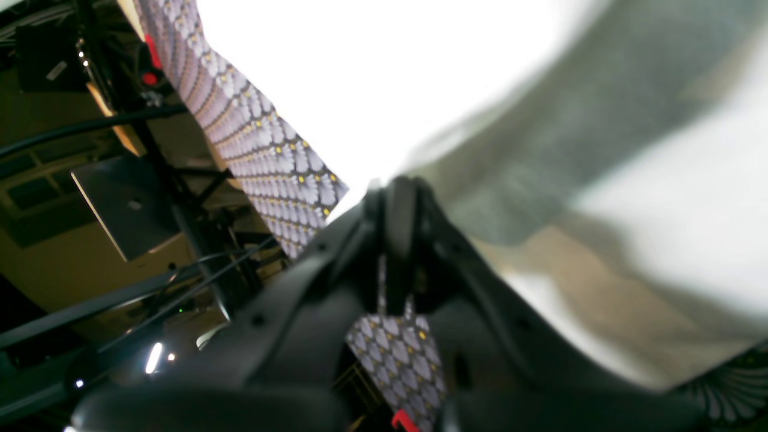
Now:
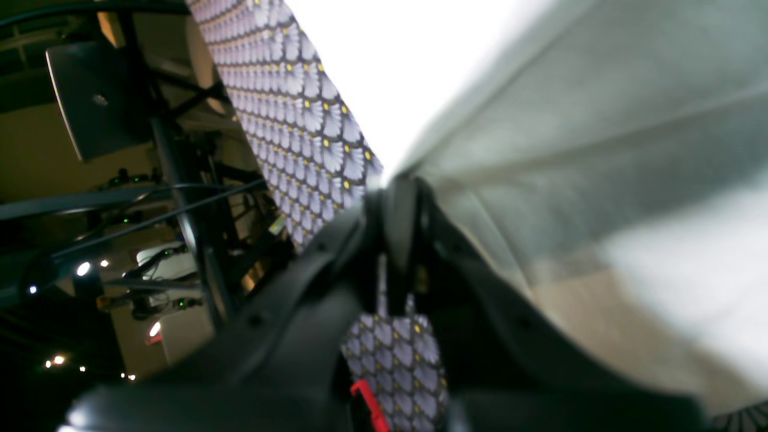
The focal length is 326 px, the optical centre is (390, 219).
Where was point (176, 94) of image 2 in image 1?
[200, 184]
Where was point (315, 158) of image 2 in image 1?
[298, 196]
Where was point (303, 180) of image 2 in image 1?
[298, 221]
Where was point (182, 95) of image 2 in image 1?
[205, 183]
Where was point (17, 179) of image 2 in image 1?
[84, 295]
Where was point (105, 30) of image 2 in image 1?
[125, 142]
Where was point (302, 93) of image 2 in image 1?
[273, 142]
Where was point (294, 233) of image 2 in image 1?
hidden
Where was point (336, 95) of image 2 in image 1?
[295, 132]
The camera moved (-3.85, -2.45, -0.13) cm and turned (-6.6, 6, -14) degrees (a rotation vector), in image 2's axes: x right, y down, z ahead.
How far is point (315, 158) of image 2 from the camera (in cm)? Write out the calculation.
In image 1: (298, 196)
Lens distortion: small
Without the rotation = (298, 196) rotated by (6.6, -6, 14) degrees = (272, 129)
Shift in x = 272 − 315 = -43 px
Pixels from centre = 272 − 390 = -118 px
Depth = (focal length × move right − pixels from centre × move ahead) / shift = (326 × (-3.85) − (-118) × (-0.13)) / (-43) = (-1255.1 − 15.34) / (-43) = -1270.44 / (-43) = 29.5 cm
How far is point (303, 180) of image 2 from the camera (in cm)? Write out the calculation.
In image 1: (298, 221)
Lens distortion: small
Without the rotation = (298, 221) rotated by (6.6, -6, 14) degrees = (266, 155)
Shift in x = 266 − 303 = -37 px
Pixels from centre = 266 − 390 = -124 px
Depth = (focal length × move right − pixels from centre × move ahead) / shift = (326 × (-3.85) − (-124) × (-0.13)) / (-37) = (-1255.1 − 16.12) / (-37) = -1271.22 / (-37) = 34.4 cm
